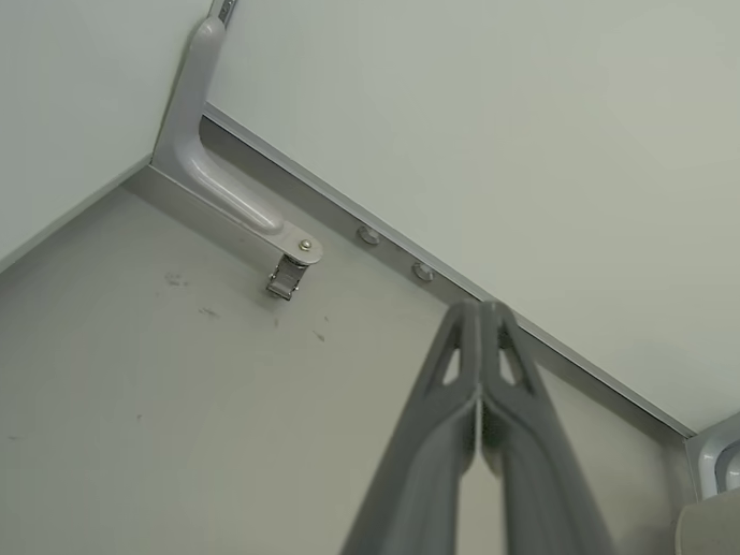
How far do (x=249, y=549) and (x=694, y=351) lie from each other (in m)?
0.657

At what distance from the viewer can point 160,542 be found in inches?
18.47

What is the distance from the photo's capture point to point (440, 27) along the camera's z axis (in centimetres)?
56.1

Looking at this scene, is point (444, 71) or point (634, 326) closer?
point (444, 71)

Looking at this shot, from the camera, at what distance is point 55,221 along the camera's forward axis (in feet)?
1.668

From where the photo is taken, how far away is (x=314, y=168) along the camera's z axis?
0.721 metres

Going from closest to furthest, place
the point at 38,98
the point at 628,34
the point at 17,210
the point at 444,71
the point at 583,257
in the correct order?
the point at 38,98 < the point at 17,210 < the point at 628,34 < the point at 444,71 < the point at 583,257

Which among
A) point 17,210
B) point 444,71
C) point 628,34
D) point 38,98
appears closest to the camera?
point 38,98

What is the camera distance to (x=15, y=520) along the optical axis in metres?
0.436

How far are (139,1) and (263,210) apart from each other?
26.5 centimetres

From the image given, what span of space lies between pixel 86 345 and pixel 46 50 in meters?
0.291

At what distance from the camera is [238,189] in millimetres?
624

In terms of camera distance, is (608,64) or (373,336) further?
(373,336)

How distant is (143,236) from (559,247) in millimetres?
514

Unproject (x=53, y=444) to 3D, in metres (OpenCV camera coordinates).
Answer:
(-0.265, 0.142, 0.480)

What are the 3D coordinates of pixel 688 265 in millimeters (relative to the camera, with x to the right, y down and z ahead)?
(427, -17, 639)

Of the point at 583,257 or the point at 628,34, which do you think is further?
the point at 583,257

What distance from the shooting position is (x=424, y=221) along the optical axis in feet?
2.370

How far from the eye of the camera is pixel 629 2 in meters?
0.488

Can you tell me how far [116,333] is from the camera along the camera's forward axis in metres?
0.563

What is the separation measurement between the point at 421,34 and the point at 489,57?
0.256 ft

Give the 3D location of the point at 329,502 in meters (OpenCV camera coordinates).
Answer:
(-0.041, 0.236, 0.553)

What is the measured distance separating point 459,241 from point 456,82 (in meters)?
0.220
